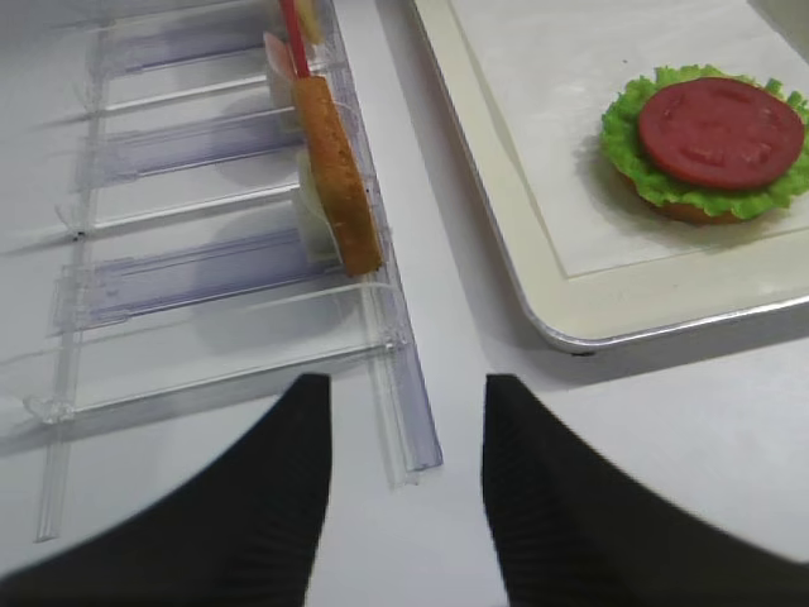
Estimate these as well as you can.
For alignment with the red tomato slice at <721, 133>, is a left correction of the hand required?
No.
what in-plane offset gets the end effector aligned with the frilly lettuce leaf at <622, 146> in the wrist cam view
Right: 123 mm / up: 10 mm.
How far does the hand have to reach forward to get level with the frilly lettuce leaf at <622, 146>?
Around 247 mm.
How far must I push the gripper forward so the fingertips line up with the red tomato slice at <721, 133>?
Around 237 mm.
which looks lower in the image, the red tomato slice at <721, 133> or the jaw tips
The jaw tips.
